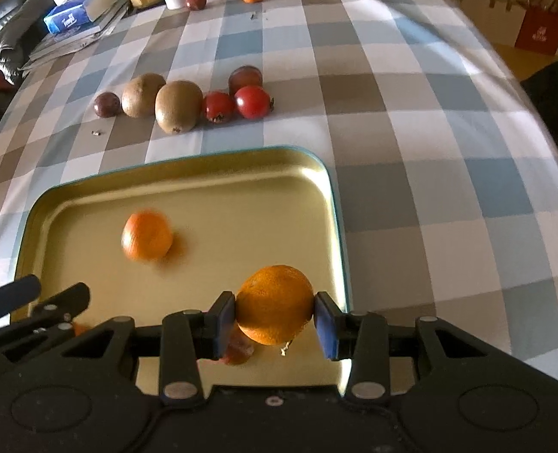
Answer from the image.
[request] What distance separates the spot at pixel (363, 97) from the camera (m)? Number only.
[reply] 0.310
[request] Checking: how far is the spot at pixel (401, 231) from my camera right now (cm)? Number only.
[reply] 24.5
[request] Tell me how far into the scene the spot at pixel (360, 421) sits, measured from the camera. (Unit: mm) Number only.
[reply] 49
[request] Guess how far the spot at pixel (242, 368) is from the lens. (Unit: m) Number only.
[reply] 0.217
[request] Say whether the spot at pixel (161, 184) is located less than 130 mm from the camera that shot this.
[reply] no
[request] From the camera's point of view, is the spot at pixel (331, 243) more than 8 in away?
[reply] yes
